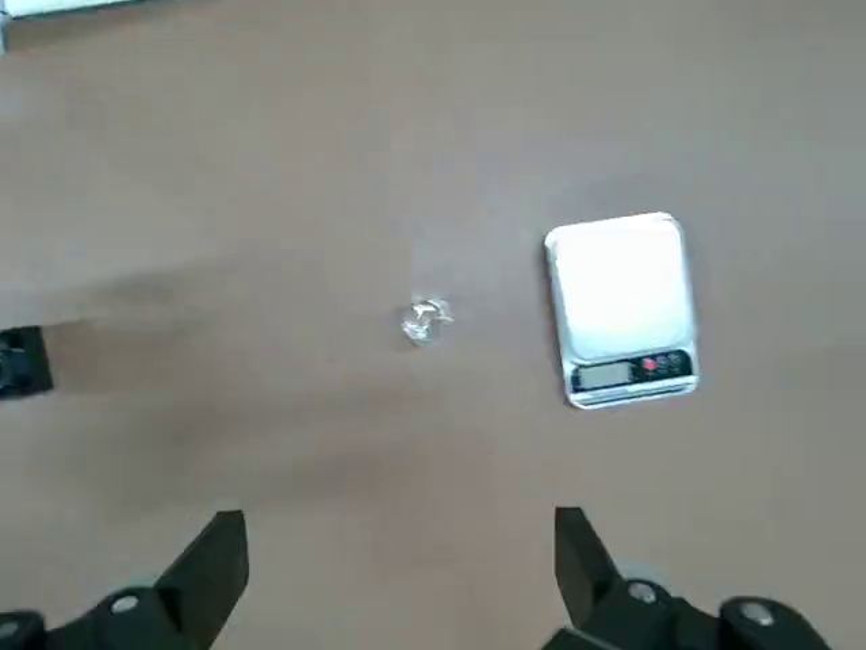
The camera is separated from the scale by 22 inches.
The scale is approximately 6 inches in width.
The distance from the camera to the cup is 23 inches.
